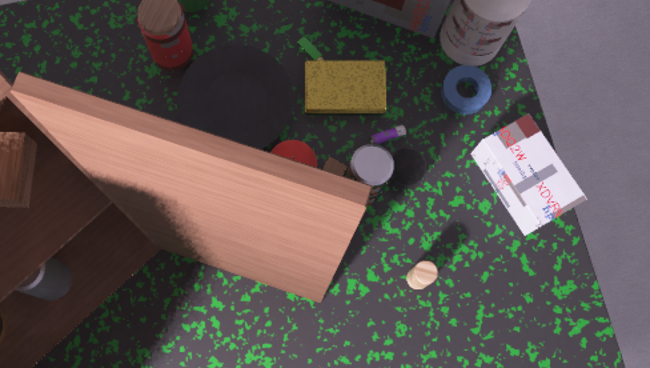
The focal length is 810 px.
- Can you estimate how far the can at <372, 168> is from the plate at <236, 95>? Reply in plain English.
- Somewhere around 26.0 centimetres.
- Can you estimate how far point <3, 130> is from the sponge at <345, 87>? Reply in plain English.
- Somewhere around 49.6 centimetres.
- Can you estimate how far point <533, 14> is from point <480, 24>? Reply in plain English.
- Somewhere around 91.3 centimetres.
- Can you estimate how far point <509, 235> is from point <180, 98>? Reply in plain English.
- Somewhere around 49.1 centimetres.
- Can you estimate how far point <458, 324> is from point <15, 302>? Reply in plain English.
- Somewhere around 58.9 centimetres.
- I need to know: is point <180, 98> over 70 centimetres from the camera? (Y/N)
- Y
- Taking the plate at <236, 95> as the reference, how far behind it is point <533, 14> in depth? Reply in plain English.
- Around 74.7 centimetres deeper.
